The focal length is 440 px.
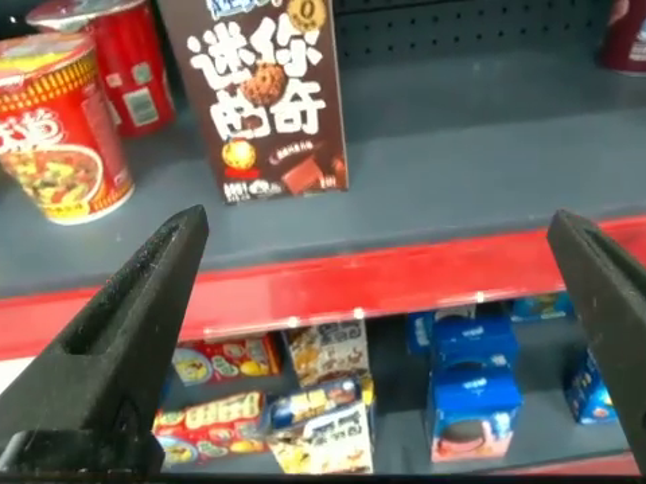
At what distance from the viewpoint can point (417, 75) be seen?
45.8cm

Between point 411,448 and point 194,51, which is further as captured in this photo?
point 411,448

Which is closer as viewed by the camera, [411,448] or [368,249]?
[368,249]

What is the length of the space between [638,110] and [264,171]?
311 mm

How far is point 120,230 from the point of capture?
1.021 ft

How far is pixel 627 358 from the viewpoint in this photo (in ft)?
0.28

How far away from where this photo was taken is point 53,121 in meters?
0.28

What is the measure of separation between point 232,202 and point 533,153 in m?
0.22

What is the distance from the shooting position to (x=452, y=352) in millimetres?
528

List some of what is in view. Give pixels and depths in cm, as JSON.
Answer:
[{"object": "brown cookie box", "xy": [271, 93], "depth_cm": 26.7}]

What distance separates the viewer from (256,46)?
9.84 inches

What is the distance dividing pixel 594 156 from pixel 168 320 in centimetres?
32.8

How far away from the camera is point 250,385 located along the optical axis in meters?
0.65

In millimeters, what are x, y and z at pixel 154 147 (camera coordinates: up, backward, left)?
(82, -399, 144)

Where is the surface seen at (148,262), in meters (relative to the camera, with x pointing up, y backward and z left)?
(-0.005, -0.103, 0.038)

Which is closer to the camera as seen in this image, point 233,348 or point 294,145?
point 294,145

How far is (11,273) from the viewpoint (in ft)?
0.96
